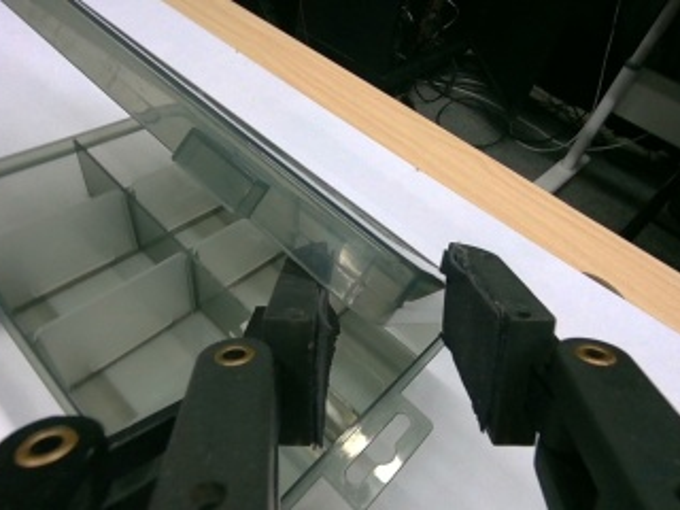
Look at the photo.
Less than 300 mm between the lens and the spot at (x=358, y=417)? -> Yes
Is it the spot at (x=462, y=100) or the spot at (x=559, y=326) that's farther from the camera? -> spot at (x=462, y=100)
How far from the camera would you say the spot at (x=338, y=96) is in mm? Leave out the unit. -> 423
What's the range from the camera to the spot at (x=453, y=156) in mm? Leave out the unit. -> 391
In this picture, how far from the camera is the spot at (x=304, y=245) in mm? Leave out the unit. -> 90
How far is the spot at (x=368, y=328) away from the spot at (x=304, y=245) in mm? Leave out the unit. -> 141
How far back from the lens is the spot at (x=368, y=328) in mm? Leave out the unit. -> 224
